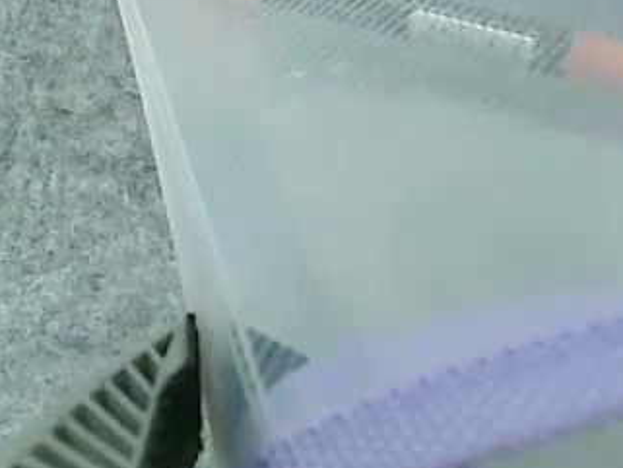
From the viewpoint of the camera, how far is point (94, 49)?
0.838ft

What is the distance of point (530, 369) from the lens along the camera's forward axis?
0.087 metres

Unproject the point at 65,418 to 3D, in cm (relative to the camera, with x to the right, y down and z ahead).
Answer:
(-2.9, 2.2, 10.3)

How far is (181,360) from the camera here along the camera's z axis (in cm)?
11.9

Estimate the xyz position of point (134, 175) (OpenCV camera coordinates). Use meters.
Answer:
(-0.053, -0.017, 0.260)

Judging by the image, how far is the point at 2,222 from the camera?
0.841 feet

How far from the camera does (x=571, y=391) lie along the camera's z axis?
0.283 ft

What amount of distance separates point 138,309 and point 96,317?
1.3cm

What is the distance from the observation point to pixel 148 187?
0.261 metres

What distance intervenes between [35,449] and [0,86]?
180 mm

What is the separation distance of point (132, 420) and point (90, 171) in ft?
0.543

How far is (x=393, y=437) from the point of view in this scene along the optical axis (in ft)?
0.284

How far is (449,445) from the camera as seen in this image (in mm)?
86

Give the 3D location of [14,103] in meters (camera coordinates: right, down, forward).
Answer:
(-0.088, -0.038, 0.254)

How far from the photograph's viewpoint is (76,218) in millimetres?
259
